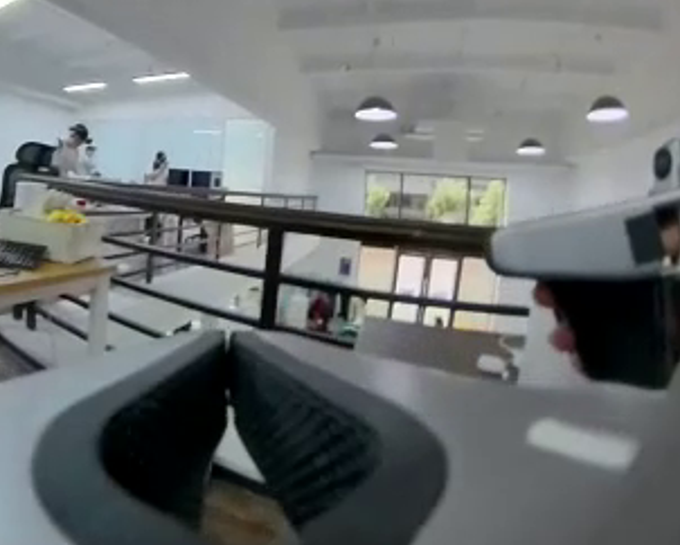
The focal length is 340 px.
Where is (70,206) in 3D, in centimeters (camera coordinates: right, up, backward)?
(-92.9, 18.2, -93.7)

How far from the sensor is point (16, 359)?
1.359 metres

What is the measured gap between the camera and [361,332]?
908mm

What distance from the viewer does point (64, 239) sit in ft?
2.853

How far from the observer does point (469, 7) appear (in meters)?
3.836

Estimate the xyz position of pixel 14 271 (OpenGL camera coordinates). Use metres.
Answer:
(-0.907, -0.068, -0.713)

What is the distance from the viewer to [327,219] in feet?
3.533

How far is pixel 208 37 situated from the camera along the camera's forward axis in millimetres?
2743

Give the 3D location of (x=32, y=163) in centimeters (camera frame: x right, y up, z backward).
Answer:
(-184.4, 55.8, -144.2)

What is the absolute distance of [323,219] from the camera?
1080 mm

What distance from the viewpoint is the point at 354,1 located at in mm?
3810

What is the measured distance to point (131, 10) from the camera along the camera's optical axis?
1.660 meters

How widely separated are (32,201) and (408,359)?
1.333 meters
